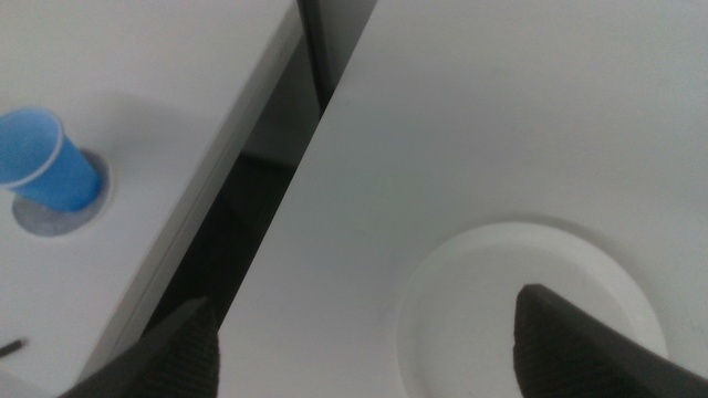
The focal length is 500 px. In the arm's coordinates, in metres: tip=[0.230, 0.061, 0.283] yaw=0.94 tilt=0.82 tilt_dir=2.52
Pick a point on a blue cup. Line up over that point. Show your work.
Blue cup: pixel (50, 166)
Where the gripper would land: below the image
Gap right in the image: about -0.238 m
Gap up in the image: about 0.170 m
Image right, in the arm's axes = (cos(yaw), sin(yaw)) = (cos(0.94), sin(0.94)) = (0.590, 0.808)
Image up, in the arm's axes = (-sin(yaw), cos(yaw)) = (-0.808, 0.590)
Move = gap right * image right + gap up * image up = -0.238 * (0.590, 0.808) + 0.170 * (-0.808, 0.590) = (-0.278, -0.092) m
New position = tip + move = (0.230, 0.061) + (-0.278, -0.092) = (-0.048, -0.031) m
Length of the move = sqrt((-0.278)^2 + (-0.092)^2) = 0.293 m
Lined up before the move (within 0.02 m)? 0.293 >= 0.02, so no
